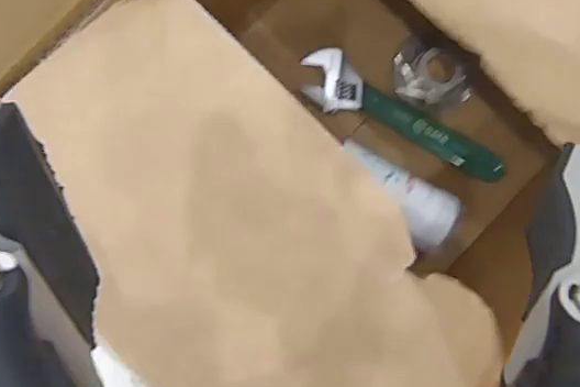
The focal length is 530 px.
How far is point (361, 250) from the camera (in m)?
0.220
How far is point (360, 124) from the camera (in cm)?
34.6
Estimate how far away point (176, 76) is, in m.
0.224
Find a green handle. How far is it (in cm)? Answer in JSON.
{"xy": [446, 143], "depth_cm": 33.0}
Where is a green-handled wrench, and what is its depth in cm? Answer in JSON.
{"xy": [344, 91], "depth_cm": 33.8}
